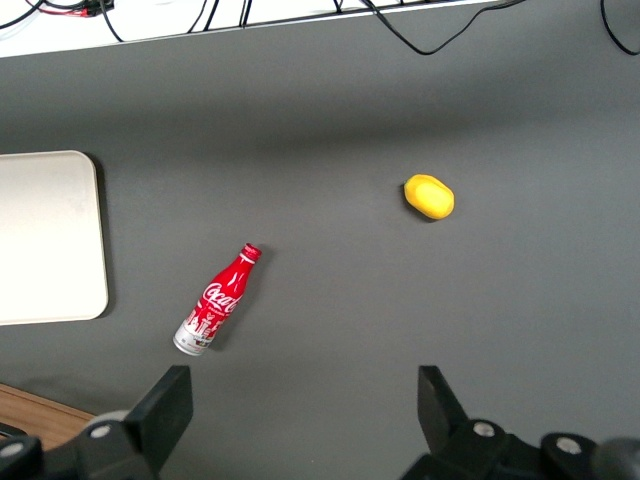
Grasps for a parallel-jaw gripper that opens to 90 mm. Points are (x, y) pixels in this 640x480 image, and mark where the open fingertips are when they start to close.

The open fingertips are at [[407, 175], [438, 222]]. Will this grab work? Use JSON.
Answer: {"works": true}

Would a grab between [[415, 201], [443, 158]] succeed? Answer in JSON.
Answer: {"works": false, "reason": "finger_hits_object"}

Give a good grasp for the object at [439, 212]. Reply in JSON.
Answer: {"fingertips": [[413, 216], [440, 178]]}

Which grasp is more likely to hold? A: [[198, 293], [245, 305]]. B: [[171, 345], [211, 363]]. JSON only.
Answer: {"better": "A", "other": "slips"}

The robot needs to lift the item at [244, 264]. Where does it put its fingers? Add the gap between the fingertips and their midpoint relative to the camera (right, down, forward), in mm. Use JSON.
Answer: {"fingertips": [[203, 284], [241, 310]], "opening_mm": 72, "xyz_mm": [-160, 89, 604]}

